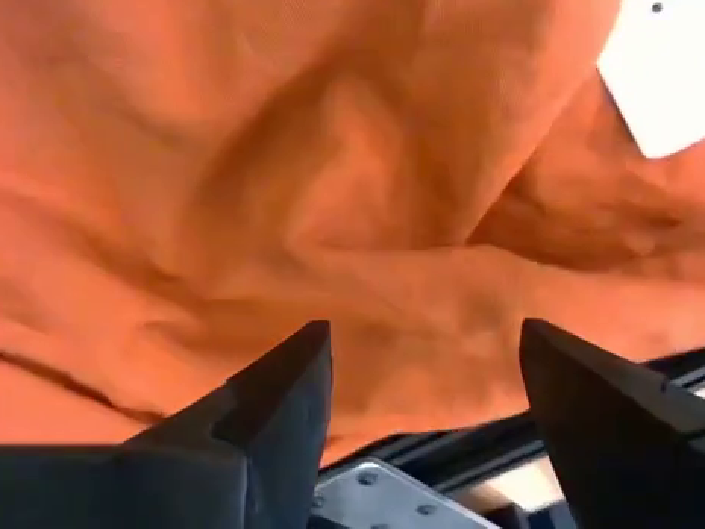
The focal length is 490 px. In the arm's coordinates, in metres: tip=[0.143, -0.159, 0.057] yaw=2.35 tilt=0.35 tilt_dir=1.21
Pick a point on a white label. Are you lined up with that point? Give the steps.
White label: pixel (686, 62)
Spot straight below the gripper: (391, 203)
Error right in the picture ~ 0.090 m
Error up in the picture ~ 0.038 m
Picture right, in the arm's axes = (cos(yaw), sin(yaw)) = (cos(2.35), sin(2.35)) = (-0.703, 0.711)
Picture up, in the arm's axes = (-sin(yaw), cos(yaw)) = (-0.711, -0.703)
Move = error right * picture right + error up * picture up = 0.090 * (-0.703, 0.711) + 0.038 * (-0.711, -0.703) = (-0.090, 0.037) m
Goal = tip + move = (0.143, -0.159) + (-0.090, 0.037) = (0.053, -0.122) m
Length of the move = sqrt((-0.090)**2 + 0.037**2) = 0.097 m
Lined up (within 0.02 m)? 0.097 >= 0.02, so no
